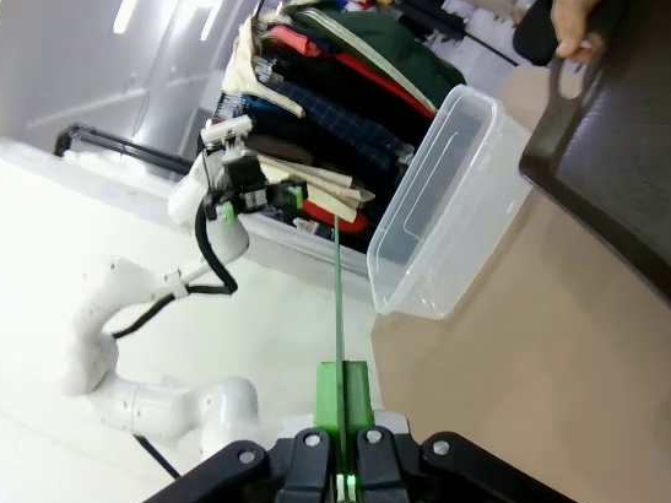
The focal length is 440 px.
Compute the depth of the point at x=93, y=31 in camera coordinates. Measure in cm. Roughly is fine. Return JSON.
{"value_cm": 228}
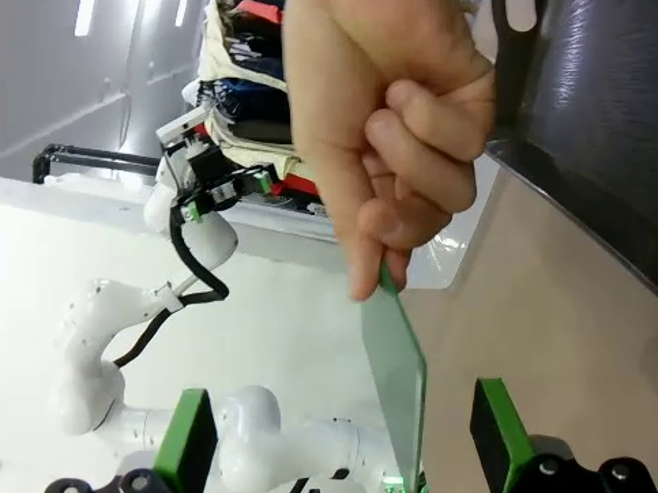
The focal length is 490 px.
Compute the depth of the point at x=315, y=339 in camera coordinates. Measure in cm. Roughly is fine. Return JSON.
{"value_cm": 200}
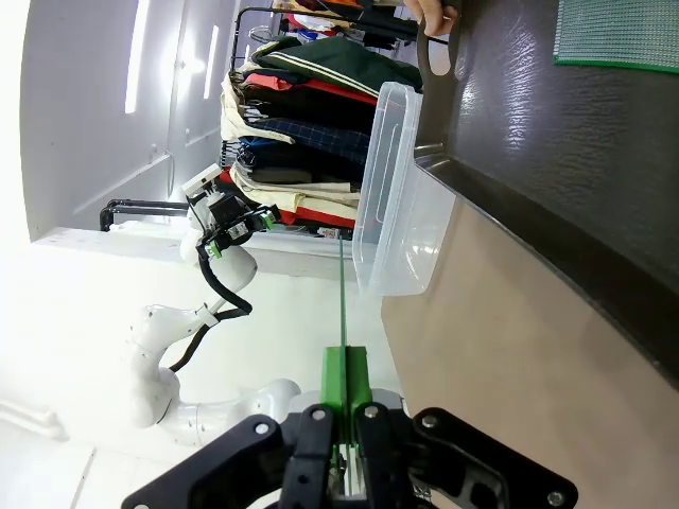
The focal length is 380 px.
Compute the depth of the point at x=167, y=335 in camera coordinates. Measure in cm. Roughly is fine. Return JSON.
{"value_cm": 78}
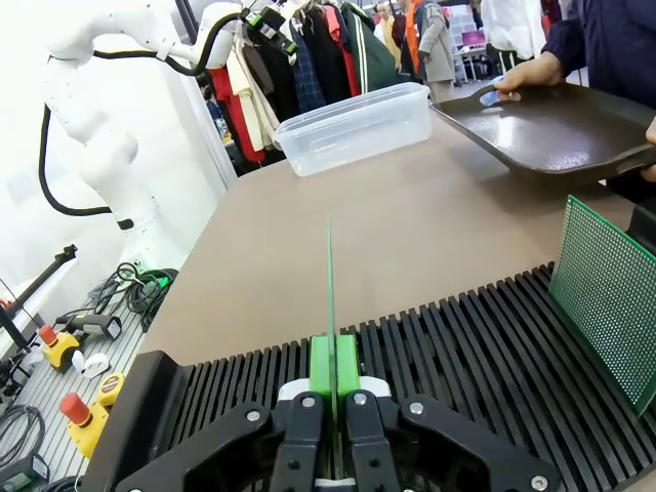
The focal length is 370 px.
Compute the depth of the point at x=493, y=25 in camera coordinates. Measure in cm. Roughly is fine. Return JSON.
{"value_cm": 188}
